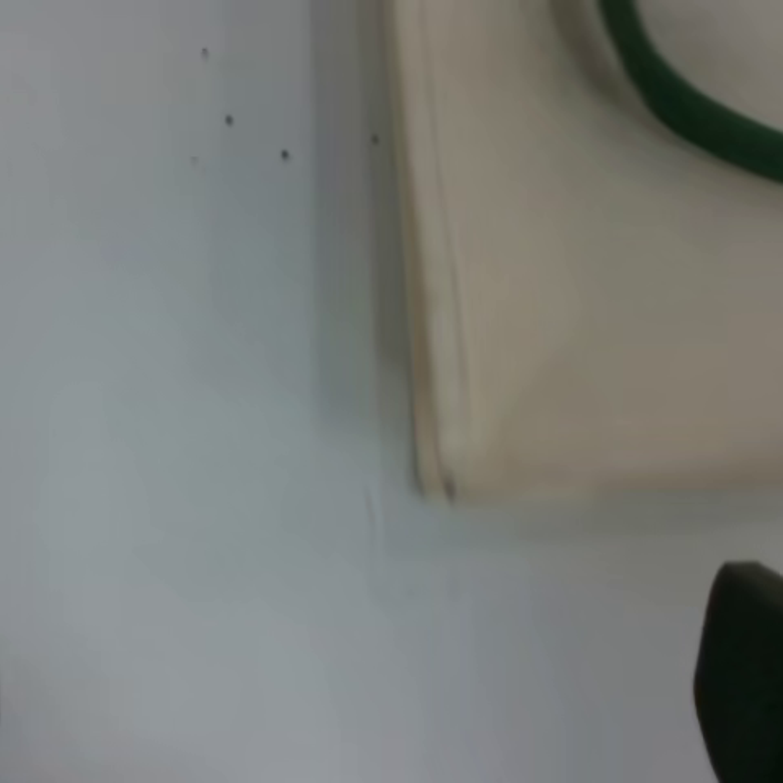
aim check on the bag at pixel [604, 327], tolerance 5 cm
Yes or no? no
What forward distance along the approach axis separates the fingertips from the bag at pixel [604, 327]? 21.3 cm
